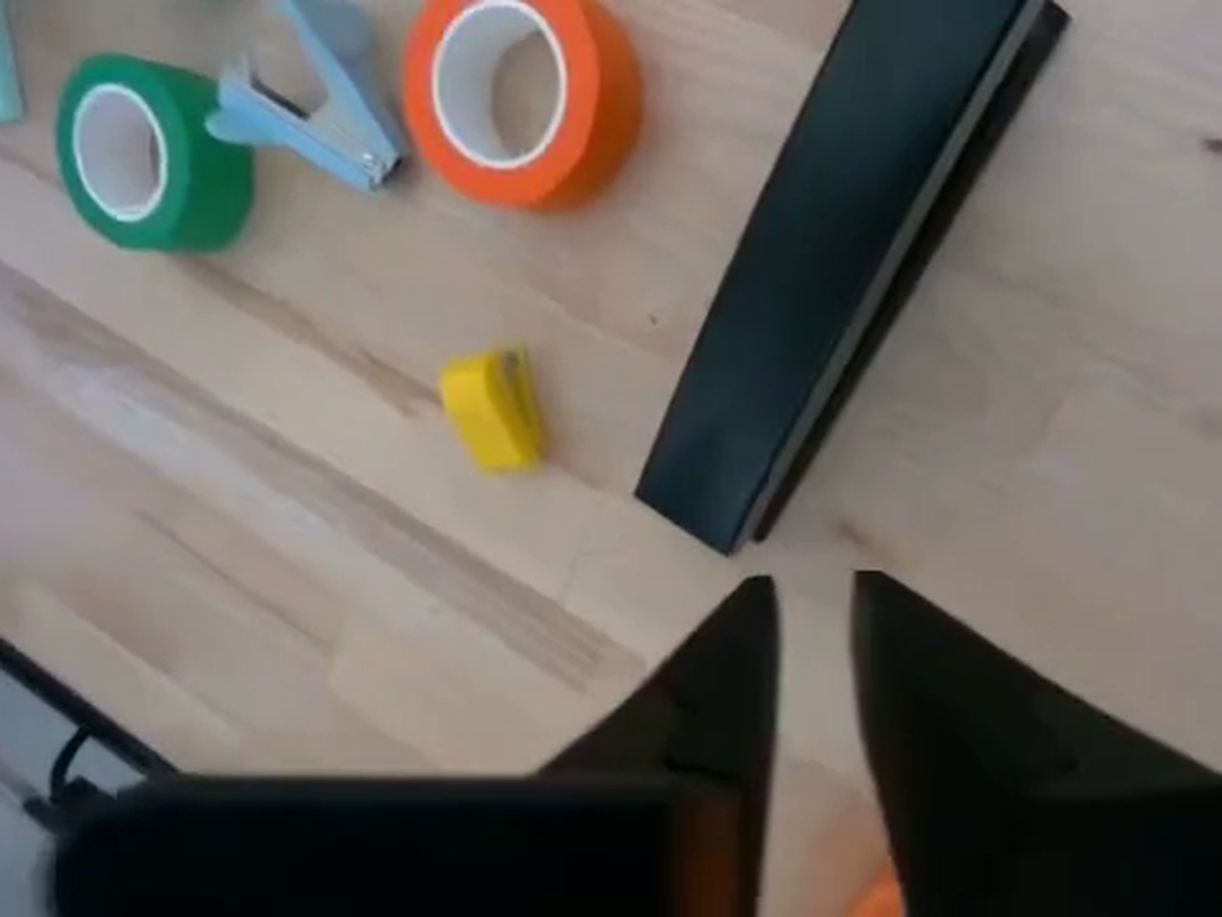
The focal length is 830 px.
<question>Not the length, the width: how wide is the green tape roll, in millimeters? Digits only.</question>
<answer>66</answer>
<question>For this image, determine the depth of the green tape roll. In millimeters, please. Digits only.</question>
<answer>272</answer>
